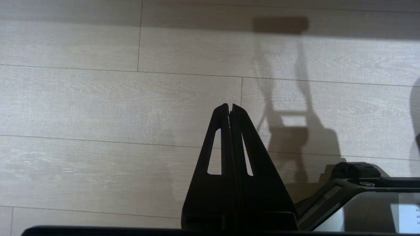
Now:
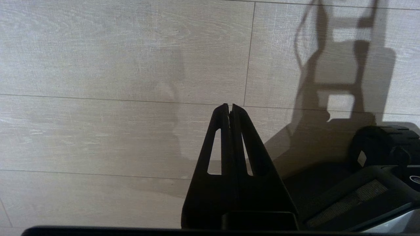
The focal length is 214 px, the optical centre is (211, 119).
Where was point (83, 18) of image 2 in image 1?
[127, 86]
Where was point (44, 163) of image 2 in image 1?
[65, 201]
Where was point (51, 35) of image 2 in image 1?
[102, 96]
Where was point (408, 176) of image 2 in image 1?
[358, 182]
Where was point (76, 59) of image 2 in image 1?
[116, 112]
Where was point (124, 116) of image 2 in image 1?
[143, 157]
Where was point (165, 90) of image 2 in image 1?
[177, 136]
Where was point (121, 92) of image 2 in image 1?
[144, 137]
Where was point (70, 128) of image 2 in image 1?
[96, 167]
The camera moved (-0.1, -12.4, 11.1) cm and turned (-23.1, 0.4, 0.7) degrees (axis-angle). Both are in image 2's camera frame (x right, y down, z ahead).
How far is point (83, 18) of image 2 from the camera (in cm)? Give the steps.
Match in image 1: (127, 86)
Lens distortion: small
With the camera's turn undone = (127, 86) rotated by (23.1, -0.4, -0.7) degrees = (110, -13)
Parallax in y = -13 - 18 = -31 px
Pixels from centre = -13 - 119 = -132 px
Depth = (focal length * move down - pixels from centre * move ahead) / parallax = (214 * (-12.4) - (-132) * 11.1) / (-31) = (-2653.6 - (-1465.2)) / (-31) = -1188.4 / (-31) = 38.3 cm
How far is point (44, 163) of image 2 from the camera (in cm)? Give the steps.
Match in image 1: (65, 201)
Lens distortion: small
With the camera's turn undone = (65, 201) rotated by (23.1, -0.4, -0.7) degrees = (73, 113)
Parallax in y = 113 - 163 = -50 px
Pixels from centre = 113 - 119 = -6 px
Depth = (focal length * move down - pixels from centre * move ahead) / parallax = (214 * (-12.4) - (-6) * 11.1) / (-50) = (-2653.6 - (-66.6)) / (-50) = -2587 / (-50) = 51.7 cm
